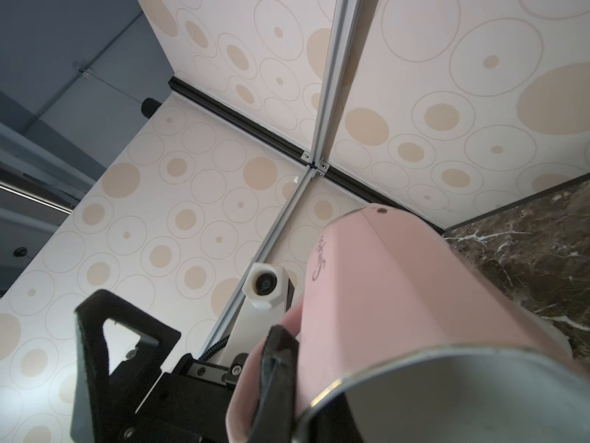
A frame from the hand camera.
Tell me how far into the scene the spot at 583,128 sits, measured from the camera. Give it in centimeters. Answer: 32.5 centimeters
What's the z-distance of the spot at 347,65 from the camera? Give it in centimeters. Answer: 44.6 centimeters
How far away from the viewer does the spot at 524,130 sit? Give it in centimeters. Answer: 37.0 centimeters
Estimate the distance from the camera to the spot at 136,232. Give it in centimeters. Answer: 70.6 centimeters
